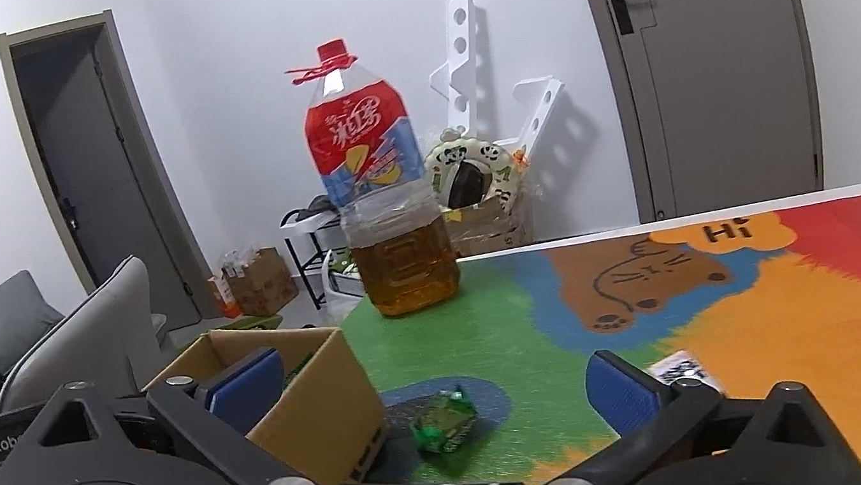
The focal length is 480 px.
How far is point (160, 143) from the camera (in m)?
2.417
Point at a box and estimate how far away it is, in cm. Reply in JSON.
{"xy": [264, 288], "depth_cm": 248.6}
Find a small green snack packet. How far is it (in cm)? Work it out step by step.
Position in the image: (448, 418)
Opposite edges: (426, 405), (465, 438)
Size in the image = sqrt((465 - 426)^2 + (438 - 405)^2) = 51 px
Actual size ≈ 3.4 cm
Depth = focal length * actual size / size in the image = 480 * 3.4 / 51 = 32.0 cm
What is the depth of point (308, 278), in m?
2.453
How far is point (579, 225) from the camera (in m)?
1.954
